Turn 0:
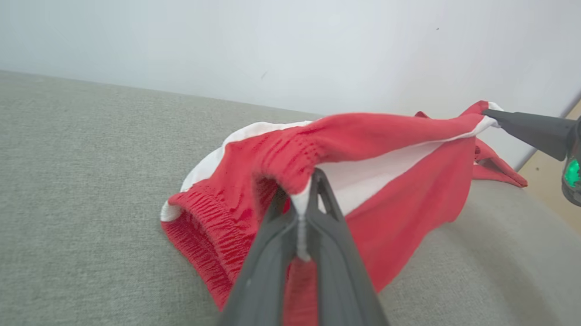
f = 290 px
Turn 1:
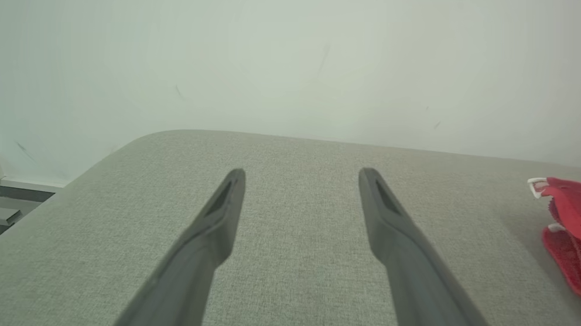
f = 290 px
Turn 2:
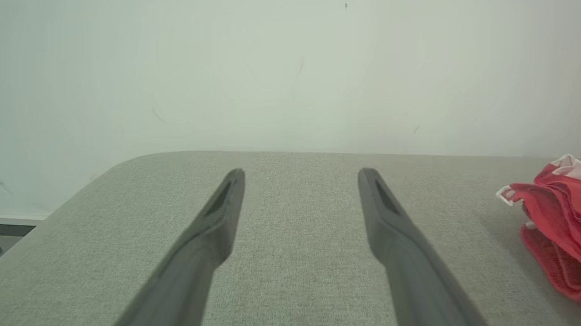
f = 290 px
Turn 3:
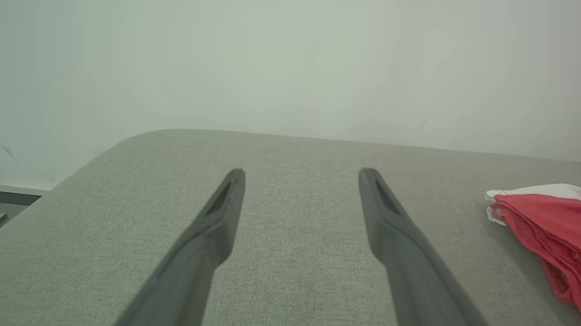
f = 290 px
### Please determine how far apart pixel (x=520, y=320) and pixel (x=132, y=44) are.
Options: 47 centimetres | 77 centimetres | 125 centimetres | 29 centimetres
77 centimetres

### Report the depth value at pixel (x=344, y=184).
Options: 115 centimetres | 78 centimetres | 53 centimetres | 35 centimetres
35 centimetres

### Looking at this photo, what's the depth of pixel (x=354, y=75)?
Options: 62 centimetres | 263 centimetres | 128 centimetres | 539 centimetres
62 centimetres

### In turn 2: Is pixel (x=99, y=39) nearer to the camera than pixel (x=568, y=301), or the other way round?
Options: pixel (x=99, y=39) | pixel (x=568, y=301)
pixel (x=568, y=301)

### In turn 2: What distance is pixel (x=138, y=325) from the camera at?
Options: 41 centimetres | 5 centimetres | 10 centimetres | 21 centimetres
5 centimetres

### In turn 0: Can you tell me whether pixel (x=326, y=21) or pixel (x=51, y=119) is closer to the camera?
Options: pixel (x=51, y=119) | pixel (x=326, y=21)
pixel (x=51, y=119)

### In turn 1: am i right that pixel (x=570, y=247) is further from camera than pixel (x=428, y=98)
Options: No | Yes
No

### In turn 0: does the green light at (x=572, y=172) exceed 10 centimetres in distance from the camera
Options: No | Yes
Yes

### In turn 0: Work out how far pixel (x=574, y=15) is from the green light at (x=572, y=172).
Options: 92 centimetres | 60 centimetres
92 centimetres

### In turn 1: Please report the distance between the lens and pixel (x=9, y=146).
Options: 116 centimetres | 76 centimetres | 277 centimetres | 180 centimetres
76 centimetres

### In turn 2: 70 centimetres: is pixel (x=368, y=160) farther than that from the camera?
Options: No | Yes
No

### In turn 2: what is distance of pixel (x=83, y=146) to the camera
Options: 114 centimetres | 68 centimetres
68 centimetres

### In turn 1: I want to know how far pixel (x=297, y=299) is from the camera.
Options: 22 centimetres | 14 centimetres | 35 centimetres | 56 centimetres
22 centimetres

